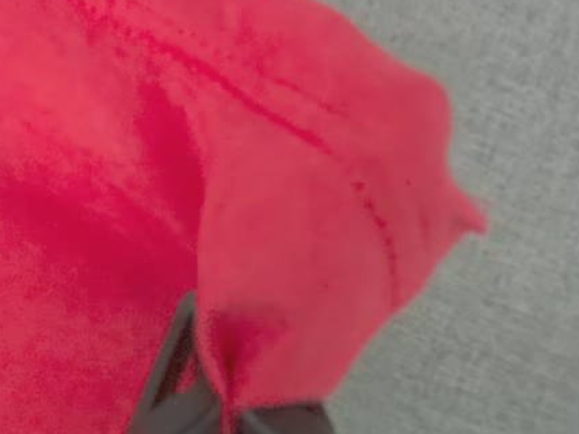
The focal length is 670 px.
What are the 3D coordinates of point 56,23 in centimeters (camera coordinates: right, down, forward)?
(-5.0, -4.2, 14.1)

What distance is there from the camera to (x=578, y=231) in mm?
175

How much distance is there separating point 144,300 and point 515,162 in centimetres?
9.8

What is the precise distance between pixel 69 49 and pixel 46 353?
0.217ft

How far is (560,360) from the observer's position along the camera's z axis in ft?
0.566

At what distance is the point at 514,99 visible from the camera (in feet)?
0.566

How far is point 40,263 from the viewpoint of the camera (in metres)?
0.139

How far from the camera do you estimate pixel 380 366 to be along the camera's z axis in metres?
0.159

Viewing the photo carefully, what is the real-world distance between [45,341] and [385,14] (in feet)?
0.361

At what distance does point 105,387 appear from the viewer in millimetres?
140

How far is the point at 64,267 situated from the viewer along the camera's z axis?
0.460ft

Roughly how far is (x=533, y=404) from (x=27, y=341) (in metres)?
0.124

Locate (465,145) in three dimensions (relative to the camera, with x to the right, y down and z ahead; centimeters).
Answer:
(4.2, -1.7, 16.8)

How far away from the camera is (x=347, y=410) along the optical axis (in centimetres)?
15.7

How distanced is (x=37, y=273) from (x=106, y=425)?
0.037m

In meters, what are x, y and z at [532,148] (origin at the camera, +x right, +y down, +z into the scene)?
(0.060, -0.017, 0.173)

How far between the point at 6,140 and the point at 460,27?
0.111m

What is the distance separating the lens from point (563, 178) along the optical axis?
0.574ft
